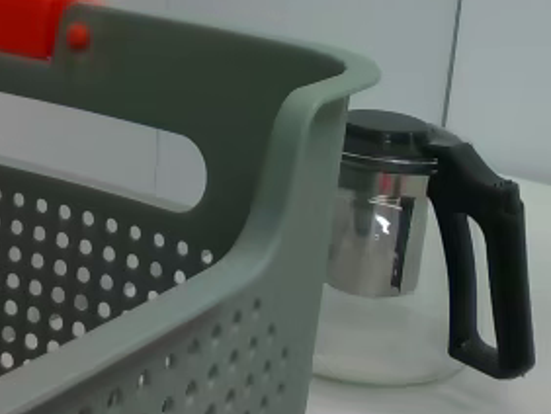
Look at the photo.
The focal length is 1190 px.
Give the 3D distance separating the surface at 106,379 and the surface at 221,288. approx 3.8 cm
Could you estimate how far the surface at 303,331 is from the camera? It's roughly 33.2 cm from the lens.
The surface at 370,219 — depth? Maybe 56.6 cm.
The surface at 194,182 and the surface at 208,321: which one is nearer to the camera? Pretty sure it's the surface at 208,321.
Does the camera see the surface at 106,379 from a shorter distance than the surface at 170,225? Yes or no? Yes
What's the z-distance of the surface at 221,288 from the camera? 26.2 cm, roughly.
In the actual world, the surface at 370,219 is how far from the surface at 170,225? Best guess: 18.7 cm.
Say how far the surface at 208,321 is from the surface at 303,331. Approximately 6.9 cm.
